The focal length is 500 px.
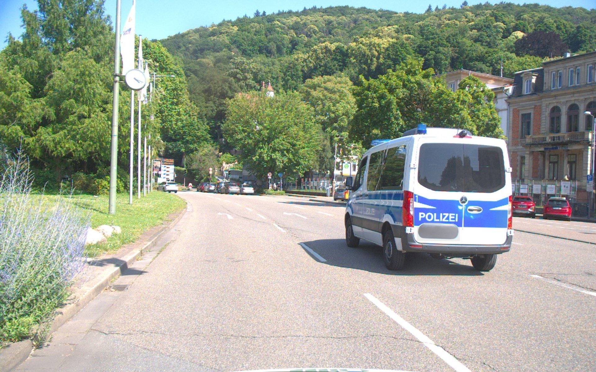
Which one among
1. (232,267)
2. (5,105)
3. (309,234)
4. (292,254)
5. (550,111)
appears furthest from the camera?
(550,111)

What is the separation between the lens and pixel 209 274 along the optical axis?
8251 mm

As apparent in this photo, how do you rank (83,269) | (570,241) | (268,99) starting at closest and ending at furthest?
(83,269) < (570,241) < (268,99)

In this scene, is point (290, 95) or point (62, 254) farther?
point (290, 95)

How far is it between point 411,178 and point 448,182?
85 cm

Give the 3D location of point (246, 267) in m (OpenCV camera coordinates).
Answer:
(-1.02, 1.46, 9.06)

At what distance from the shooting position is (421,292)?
7.52 m

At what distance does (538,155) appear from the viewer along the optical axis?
4953 cm

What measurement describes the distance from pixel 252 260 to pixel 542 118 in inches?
1833

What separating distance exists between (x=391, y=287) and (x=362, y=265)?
193 centimetres

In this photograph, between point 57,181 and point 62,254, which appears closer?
point 62,254

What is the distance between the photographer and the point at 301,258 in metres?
10.2

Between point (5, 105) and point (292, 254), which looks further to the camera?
point (5, 105)

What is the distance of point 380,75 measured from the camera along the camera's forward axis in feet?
125

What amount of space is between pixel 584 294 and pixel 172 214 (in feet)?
54.7

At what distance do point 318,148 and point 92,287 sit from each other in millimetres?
68883

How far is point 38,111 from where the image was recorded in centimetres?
3247

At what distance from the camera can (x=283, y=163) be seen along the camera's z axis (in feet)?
236

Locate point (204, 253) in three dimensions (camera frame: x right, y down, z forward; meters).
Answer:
(-2.13, 1.45, 10.87)

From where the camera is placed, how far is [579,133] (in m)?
43.4

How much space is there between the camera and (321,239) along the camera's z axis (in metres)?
13.4

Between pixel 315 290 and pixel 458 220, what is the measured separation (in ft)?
8.52

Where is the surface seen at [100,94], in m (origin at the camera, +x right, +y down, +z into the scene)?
(-13.72, -5.70, 33.96)
